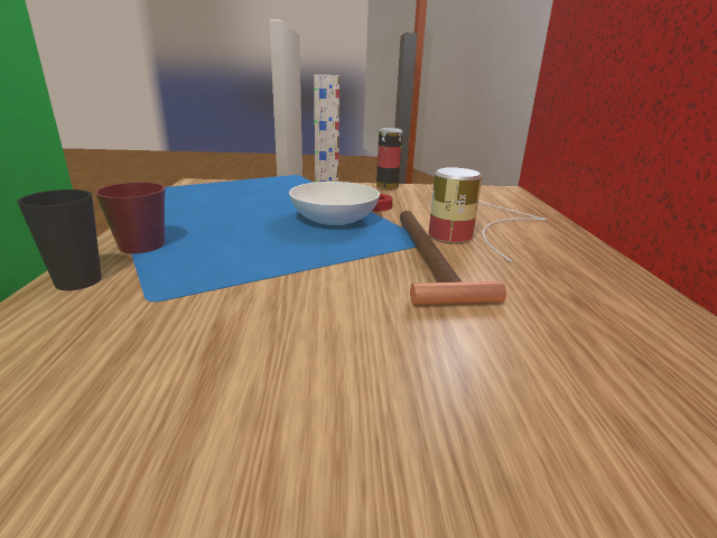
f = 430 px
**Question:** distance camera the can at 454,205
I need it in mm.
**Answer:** About 670 millimeters.

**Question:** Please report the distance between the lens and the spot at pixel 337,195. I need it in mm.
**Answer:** About 843 millimeters.

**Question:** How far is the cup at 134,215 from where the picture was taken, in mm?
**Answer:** About 591 millimeters.

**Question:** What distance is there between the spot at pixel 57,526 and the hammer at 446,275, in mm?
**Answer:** About 428 millimeters.

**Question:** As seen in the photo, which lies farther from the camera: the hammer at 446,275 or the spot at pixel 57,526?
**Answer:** The hammer at 446,275.

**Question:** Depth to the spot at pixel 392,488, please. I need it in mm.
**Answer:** About 287 millimeters.

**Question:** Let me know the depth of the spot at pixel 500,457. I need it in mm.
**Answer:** About 313 millimeters.

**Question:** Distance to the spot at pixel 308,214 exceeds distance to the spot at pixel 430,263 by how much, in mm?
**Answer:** About 142 millimeters.

